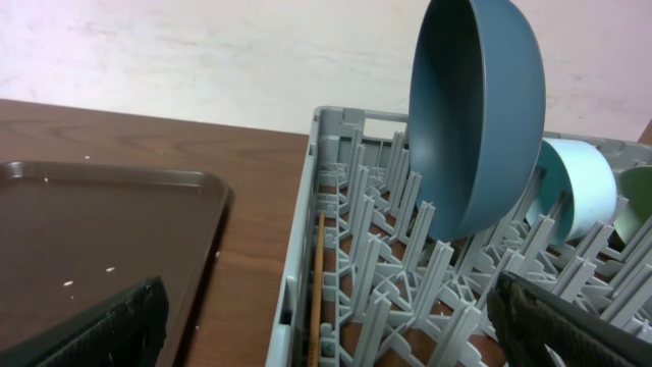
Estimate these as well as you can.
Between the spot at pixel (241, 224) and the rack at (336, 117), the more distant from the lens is the rack at (336, 117).
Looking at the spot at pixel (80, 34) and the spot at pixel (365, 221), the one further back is the spot at pixel (80, 34).
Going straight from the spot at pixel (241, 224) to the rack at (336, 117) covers 0.20 m.
